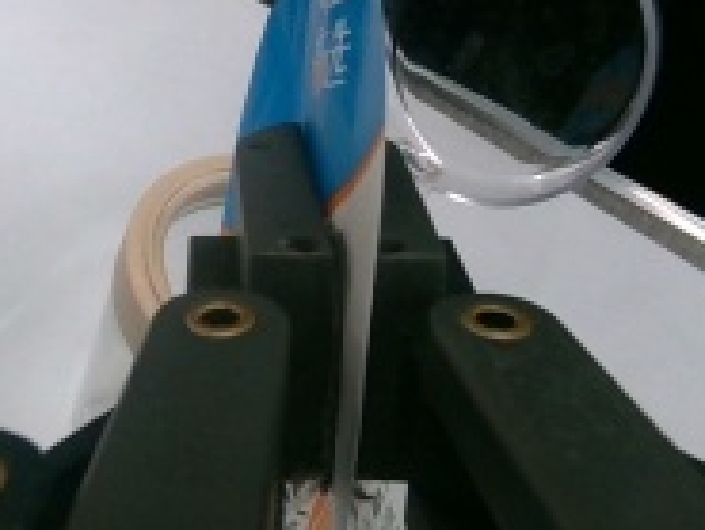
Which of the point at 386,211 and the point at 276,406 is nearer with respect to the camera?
the point at 276,406

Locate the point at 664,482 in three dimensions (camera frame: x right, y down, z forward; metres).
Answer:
(0.022, 0.015, 0.062)

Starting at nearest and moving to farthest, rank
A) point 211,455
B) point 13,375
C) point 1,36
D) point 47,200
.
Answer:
point 211,455
point 13,375
point 47,200
point 1,36

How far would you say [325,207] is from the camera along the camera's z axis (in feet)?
0.322

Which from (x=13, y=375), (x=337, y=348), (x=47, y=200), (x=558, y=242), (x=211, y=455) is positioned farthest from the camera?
(x=558, y=242)

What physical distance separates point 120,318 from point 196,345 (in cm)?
13.6

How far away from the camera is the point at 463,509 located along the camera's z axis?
0.078 m

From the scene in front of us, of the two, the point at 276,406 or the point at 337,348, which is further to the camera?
the point at 337,348

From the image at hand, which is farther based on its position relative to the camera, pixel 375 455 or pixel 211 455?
pixel 375 455

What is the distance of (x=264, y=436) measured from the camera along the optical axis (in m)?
0.064

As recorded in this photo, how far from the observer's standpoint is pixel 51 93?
34.8 centimetres

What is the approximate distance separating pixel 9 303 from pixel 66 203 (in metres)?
0.052

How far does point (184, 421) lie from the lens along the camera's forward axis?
6.4 cm

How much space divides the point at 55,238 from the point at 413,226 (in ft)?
0.792

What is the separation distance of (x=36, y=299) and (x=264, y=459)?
24.7 centimetres

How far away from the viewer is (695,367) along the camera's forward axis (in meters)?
0.398

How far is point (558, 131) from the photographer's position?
21.9cm

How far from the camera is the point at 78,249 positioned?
30.4cm

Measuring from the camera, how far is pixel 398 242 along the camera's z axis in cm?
9.0

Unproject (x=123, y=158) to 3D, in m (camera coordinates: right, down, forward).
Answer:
(-0.097, -0.045, 0.340)

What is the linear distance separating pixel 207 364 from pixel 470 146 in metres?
0.167

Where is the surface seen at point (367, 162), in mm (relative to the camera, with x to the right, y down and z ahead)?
(1, -11, 91)
